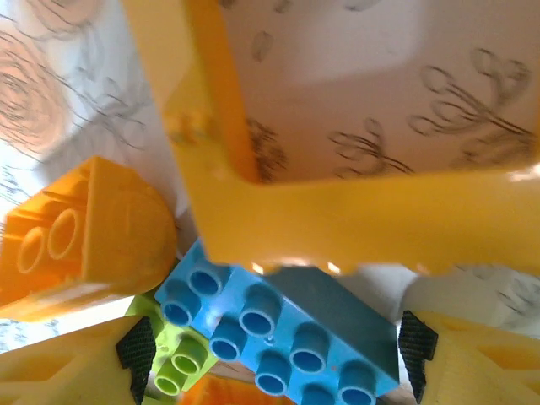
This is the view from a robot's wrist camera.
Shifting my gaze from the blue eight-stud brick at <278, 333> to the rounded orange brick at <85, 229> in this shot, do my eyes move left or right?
Left

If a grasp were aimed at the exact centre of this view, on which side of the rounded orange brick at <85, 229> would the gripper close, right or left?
Right

